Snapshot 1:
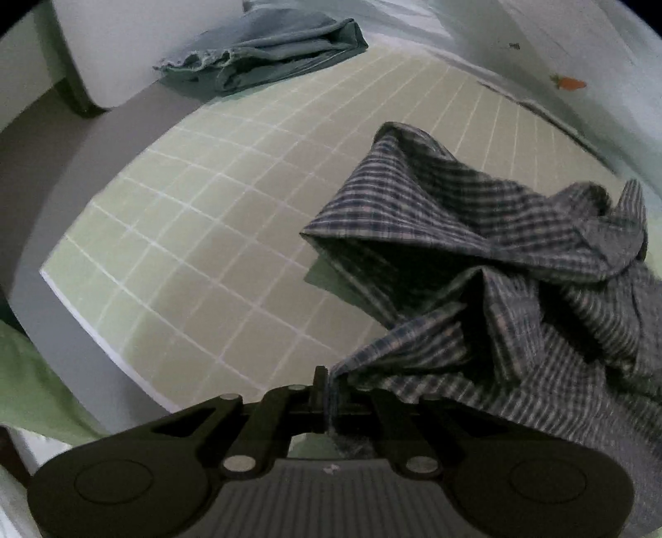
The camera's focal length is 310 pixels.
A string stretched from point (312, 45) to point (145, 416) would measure 50.9 centimeters.
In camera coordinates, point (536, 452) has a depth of 5.2 centimeters.
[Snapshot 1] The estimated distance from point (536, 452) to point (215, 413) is 8.4 centimeters.
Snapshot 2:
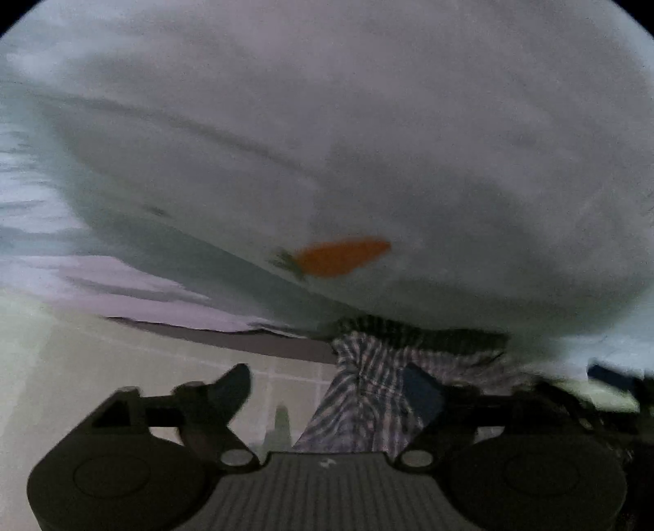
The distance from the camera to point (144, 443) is 5.4 centimeters.
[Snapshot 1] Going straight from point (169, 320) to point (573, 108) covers 68.8 centimeters.
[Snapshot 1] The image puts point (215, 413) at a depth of 7.7 centimeters.
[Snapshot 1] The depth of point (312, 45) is 36.7 centimeters.
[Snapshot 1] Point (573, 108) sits 37.0 centimeters from the camera.
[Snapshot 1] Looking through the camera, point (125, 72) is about 31.9 centimeters away.
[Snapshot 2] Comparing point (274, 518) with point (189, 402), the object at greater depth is point (189, 402).
